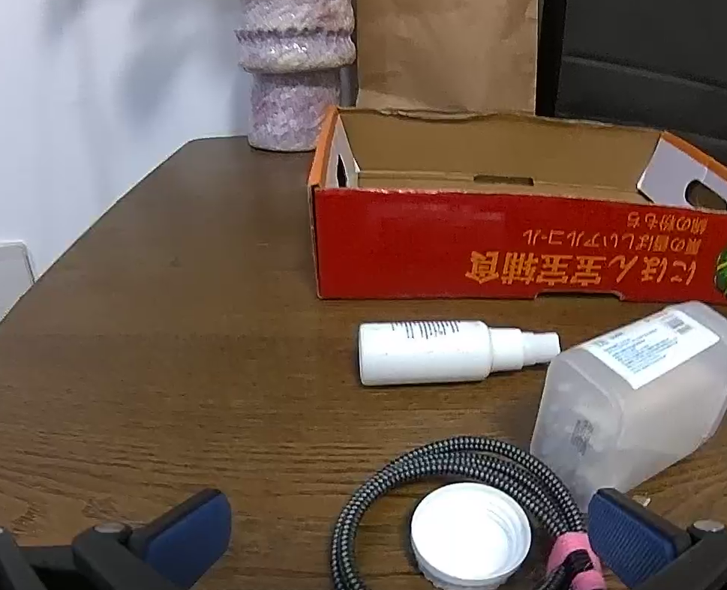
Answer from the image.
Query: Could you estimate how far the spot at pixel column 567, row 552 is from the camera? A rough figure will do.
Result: Around 16 cm
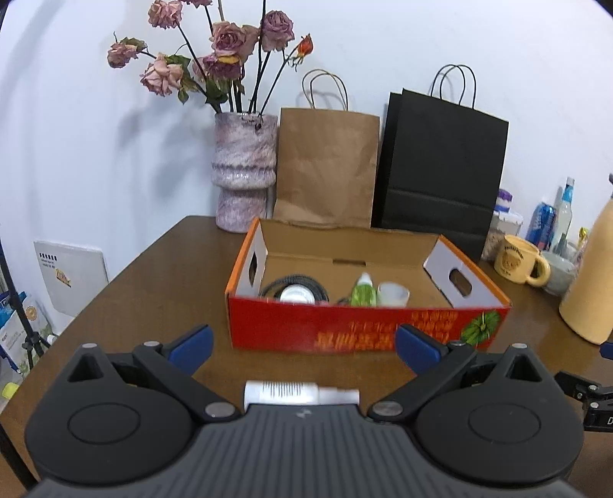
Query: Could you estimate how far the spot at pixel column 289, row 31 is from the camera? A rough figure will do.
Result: Around 35 cm
